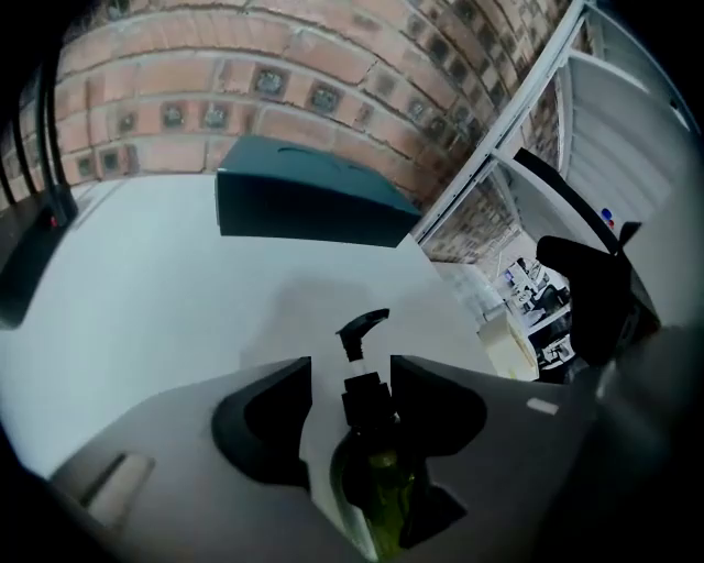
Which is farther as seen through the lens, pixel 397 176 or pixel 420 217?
pixel 397 176

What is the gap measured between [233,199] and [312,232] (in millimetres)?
87

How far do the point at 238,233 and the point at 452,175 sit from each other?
1.589 feet

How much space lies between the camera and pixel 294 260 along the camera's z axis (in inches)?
6.38

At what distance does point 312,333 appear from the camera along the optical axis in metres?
0.126

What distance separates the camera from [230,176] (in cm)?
9.9

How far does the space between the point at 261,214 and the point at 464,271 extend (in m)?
0.977

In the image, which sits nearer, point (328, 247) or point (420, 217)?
point (328, 247)

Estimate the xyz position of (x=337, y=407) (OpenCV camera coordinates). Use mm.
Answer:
(-10, 91, 100)

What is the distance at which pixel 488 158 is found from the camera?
256mm

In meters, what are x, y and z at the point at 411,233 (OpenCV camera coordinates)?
(0.169, -0.127, 0.443)

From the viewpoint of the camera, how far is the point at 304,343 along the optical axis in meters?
0.119

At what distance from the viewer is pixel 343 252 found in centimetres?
20.2

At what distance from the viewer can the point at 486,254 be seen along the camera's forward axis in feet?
3.327

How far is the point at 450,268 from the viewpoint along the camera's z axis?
2.371 ft

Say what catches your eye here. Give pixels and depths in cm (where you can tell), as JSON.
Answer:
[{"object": "green bottle", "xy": [385, 489]}, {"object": "dark teal box", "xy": [309, 203], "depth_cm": 15.0}]

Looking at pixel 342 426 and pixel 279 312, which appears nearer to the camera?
pixel 342 426

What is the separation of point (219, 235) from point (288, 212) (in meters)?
0.075
